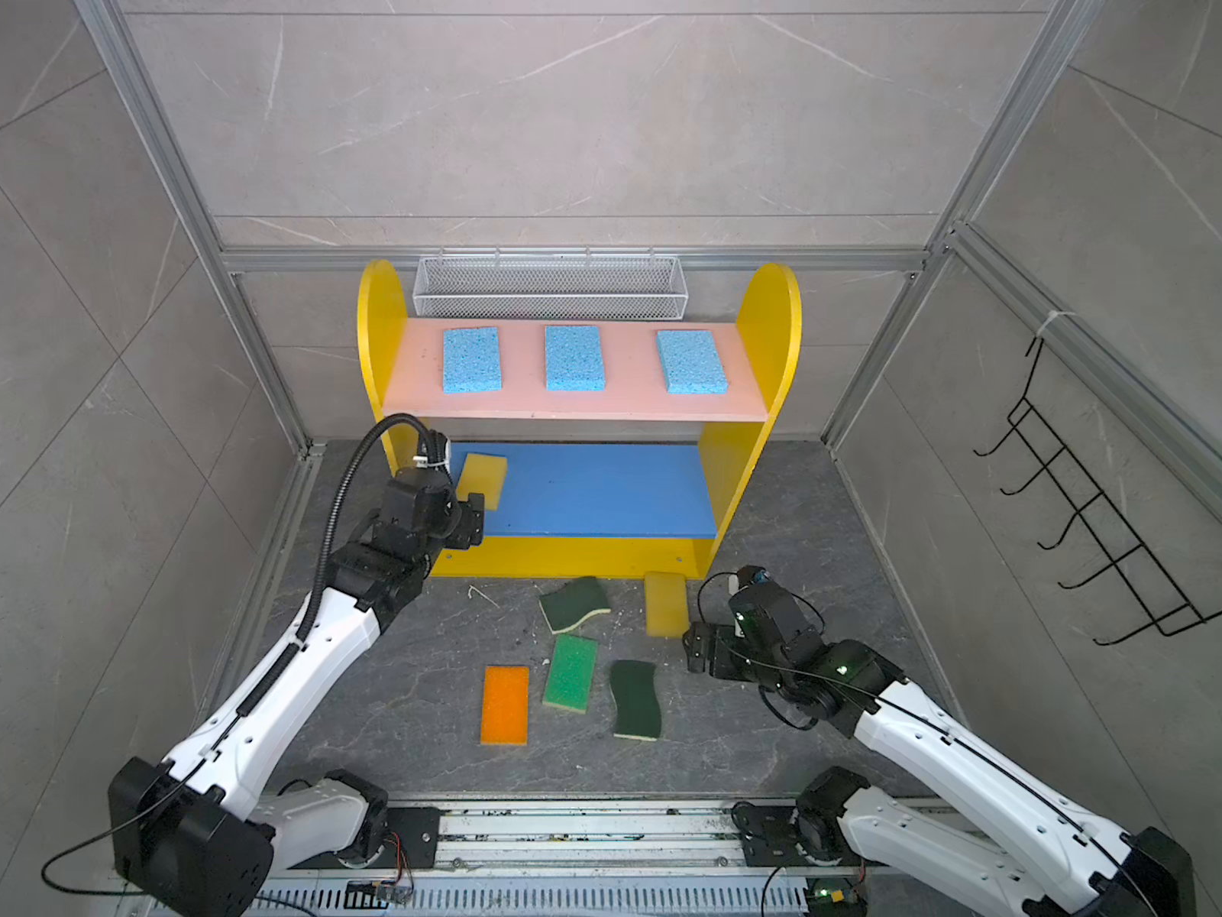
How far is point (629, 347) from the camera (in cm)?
77.7
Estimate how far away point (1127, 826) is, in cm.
42.2
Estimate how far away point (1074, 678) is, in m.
0.719
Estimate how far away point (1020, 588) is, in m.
0.804
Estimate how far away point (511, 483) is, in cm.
96.7
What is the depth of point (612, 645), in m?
0.926
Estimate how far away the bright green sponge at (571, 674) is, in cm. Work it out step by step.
Edges: (564, 709), (578, 638)
True size ≈ 11.2 cm
Apparent size = √((578 − 564)² + (709 − 638)²) = 72 px
Focal length ≈ 560 px
Depth = focal length × true size / apparent size = 560 × 11.2 / 72 = 87.1 cm
